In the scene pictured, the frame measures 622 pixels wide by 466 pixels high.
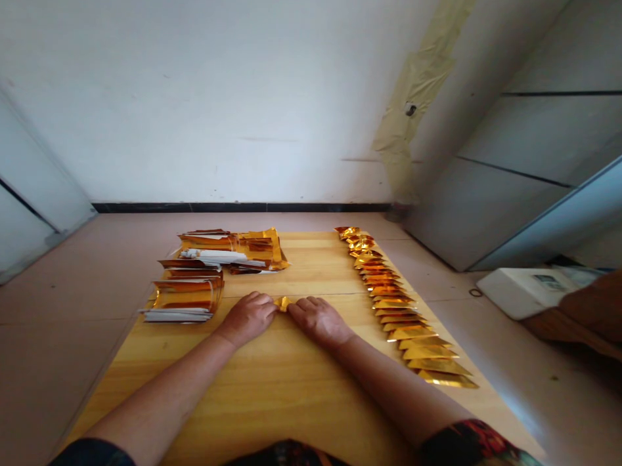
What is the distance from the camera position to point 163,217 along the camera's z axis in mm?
1543

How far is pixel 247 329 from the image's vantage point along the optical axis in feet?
1.090

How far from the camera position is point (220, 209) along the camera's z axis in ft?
5.336

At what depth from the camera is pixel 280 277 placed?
509 millimetres

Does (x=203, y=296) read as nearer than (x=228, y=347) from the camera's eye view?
No

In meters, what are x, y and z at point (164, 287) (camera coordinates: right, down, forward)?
(-0.306, 0.153, 0.397)

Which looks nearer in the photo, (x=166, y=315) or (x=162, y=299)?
(x=166, y=315)

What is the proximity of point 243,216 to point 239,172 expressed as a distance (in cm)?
44.4

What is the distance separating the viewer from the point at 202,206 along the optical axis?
5.170 ft

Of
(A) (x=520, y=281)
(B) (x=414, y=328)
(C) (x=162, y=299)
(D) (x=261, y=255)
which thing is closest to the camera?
(C) (x=162, y=299)

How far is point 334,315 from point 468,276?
134.7cm

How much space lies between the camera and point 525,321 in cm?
115.9

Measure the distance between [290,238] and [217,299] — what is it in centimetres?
33.0

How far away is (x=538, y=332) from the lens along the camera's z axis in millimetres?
1129

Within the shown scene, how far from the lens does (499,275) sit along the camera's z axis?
1.202 meters

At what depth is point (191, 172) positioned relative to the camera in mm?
1367

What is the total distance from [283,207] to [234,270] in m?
1.353

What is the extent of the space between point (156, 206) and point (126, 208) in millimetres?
231

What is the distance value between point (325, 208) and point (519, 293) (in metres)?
1.329

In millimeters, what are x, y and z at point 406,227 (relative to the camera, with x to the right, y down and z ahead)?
(737, -60, 1756)

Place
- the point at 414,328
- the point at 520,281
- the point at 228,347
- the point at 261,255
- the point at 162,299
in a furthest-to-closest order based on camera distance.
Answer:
the point at 520,281 > the point at 261,255 > the point at 414,328 > the point at 162,299 > the point at 228,347

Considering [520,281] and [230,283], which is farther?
[520,281]

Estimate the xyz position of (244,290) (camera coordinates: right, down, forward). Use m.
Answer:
(-0.155, 0.176, 0.462)
